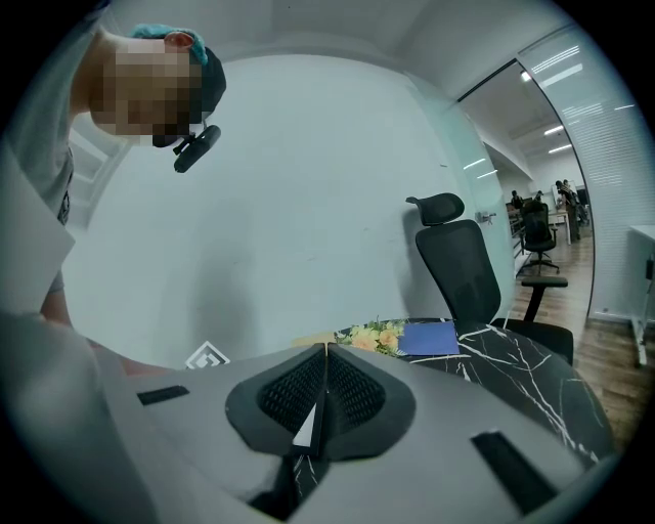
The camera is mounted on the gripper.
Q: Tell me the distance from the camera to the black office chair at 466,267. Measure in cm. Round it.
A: 54
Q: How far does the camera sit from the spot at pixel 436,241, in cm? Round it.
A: 55
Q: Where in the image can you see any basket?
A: Not in view.
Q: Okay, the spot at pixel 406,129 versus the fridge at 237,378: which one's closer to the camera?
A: No fridge visible.
